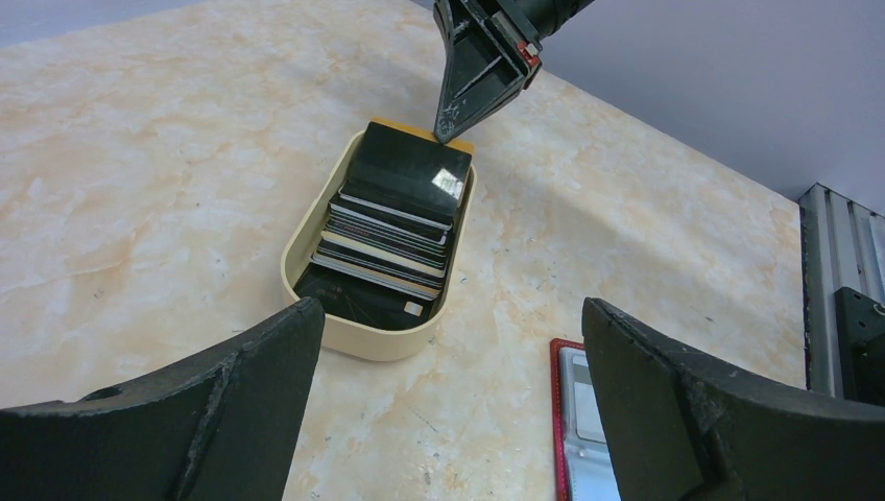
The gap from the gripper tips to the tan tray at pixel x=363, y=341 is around 0.12 meters.
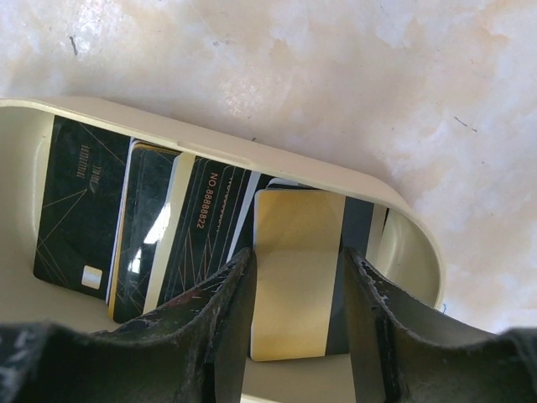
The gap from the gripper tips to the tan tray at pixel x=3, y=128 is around 0.13 meters.
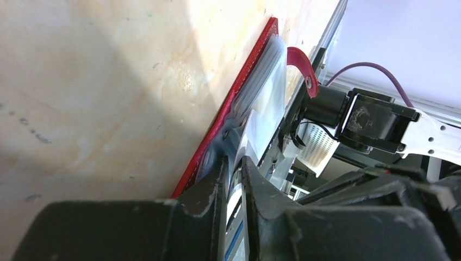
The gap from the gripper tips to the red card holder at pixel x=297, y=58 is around 0.10 meters.
